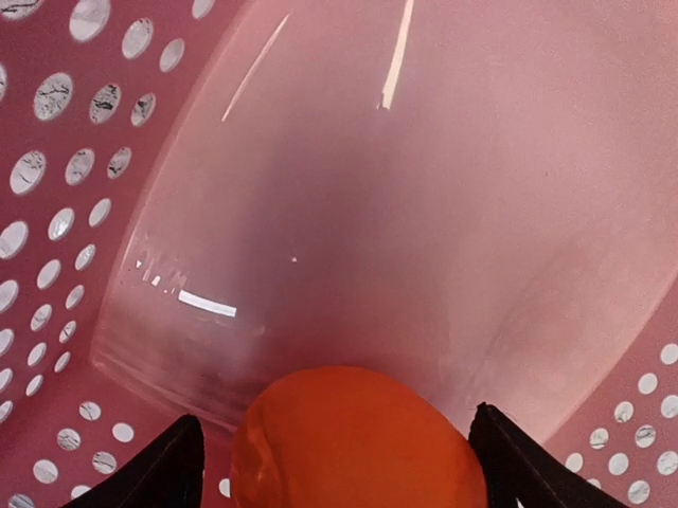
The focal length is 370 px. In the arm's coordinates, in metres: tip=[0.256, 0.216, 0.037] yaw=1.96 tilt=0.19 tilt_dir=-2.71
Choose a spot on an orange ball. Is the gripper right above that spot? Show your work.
Orange ball: pixel (333, 436)
Spot straight below the gripper: (334, 381)
Offset right in the picture ≈ 0.000 m
Offset up in the picture ≈ 0.015 m, ignoring height (the point only appears below the landing spot because of the viewpoint)
Picture right, in the arm's axes = (cos(yaw), sin(yaw)) = (cos(1.96), sin(1.96)) = (-0.379, 0.925)
Picture up, in the arm's axes = (-sin(yaw), cos(yaw)) = (-0.925, -0.379)
Move = offset right * picture right + offset up * picture up = 0.000 * (-0.379, 0.925) + 0.015 * (-0.925, -0.379) = (-0.014, -0.006) m
Target = tip + move = (0.256, 0.216) + (-0.014, -0.006) = (0.242, 0.210) m
Distance to move = sqrt((-0.014)^2 + (-0.006)^2) = 0.015 m
Lined up (within 0.02 m)? 0.015 < 0.02, so yes
